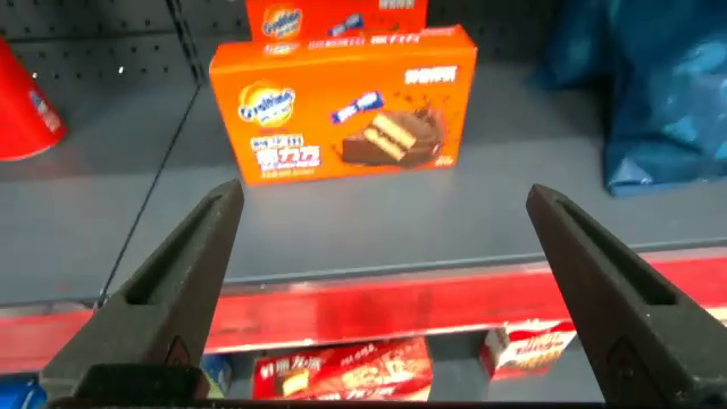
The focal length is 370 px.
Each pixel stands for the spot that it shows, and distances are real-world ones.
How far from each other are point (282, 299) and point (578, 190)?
0.240 metres

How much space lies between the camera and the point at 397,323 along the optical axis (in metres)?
0.248

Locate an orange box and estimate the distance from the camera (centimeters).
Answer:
(340, 105), 25.9 centimeters

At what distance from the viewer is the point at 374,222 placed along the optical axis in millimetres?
275

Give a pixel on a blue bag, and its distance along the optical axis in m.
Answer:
[666,97], 0.262 m

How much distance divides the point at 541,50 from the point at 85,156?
507 mm

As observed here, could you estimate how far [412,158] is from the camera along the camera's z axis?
30.6 centimetres

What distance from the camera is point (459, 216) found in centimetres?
27.7

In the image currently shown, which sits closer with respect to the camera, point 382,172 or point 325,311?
point 325,311

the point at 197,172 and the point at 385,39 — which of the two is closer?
the point at 385,39

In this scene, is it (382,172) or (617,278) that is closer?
(617,278)

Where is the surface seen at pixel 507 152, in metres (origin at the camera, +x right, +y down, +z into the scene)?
(0.129, -0.046, 0.331)

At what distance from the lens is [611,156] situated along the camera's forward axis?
0.994ft

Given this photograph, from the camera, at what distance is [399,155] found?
0.301m

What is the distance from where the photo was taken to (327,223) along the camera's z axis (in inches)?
10.80

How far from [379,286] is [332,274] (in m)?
0.032

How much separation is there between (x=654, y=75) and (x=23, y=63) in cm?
59.1

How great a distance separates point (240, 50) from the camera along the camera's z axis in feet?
0.808

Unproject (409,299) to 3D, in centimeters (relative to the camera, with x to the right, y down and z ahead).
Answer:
(3.1, 6.2, 24.2)
